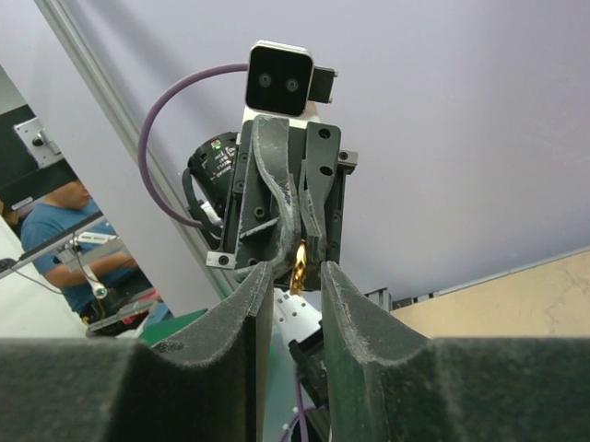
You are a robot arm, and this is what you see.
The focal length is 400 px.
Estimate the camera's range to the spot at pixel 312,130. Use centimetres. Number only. 24.1
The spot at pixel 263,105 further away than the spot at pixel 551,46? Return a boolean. false
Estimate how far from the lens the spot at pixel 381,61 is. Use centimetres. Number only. 62.1
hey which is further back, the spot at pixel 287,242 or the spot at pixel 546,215 spot at pixel 546,215
